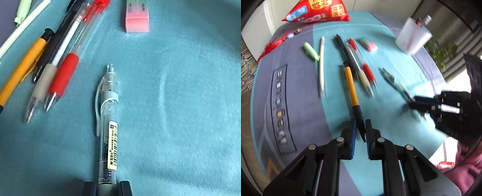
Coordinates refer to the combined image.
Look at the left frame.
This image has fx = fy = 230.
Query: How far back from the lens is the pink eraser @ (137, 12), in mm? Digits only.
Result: 186
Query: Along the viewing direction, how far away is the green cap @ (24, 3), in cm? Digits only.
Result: 22.1
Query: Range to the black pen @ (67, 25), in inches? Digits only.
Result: 7.7
